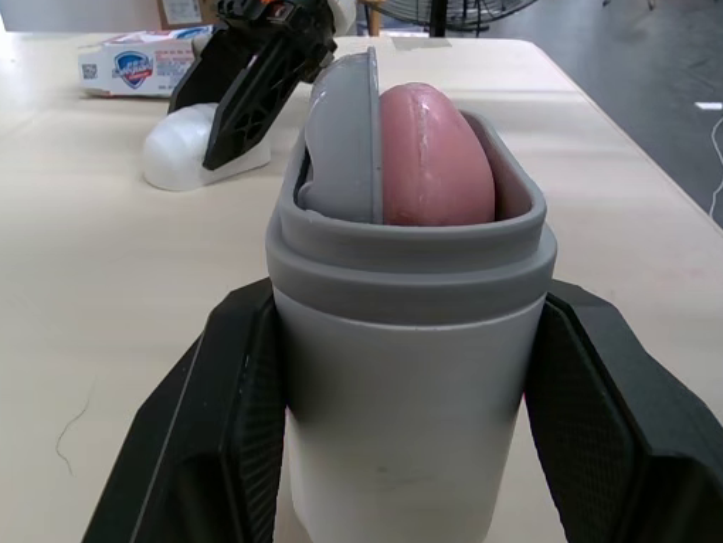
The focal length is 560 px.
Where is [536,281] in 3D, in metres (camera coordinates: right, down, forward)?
(0.023, 0.001, 0.073)

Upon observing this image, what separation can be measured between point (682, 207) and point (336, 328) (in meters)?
0.27

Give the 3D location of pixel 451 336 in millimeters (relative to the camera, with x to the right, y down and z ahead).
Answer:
(11, 8, 71)

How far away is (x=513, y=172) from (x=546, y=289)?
0.059 ft

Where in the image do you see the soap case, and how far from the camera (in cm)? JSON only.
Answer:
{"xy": [393, 413], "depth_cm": 7.8}

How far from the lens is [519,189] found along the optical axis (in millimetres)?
80

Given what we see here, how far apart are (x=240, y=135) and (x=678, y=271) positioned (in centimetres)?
21.1

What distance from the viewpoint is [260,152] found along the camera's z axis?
0.30 meters

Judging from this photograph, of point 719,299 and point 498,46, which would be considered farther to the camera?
point 498,46

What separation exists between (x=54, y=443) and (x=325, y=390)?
0.11m

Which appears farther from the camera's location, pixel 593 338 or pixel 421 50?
pixel 421 50

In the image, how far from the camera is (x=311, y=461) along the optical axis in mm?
92

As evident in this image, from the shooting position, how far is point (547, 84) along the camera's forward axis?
0.45m

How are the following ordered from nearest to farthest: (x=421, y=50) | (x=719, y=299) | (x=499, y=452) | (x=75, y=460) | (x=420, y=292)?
1. (x=420, y=292)
2. (x=499, y=452)
3. (x=75, y=460)
4. (x=719, y=299)
5. (x=421, y=50)

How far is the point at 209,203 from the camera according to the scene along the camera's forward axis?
27.4 centimetres

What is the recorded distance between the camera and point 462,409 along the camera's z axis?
7.9cm

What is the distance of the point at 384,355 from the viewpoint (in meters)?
0.07

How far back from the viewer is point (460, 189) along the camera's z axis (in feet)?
0.26
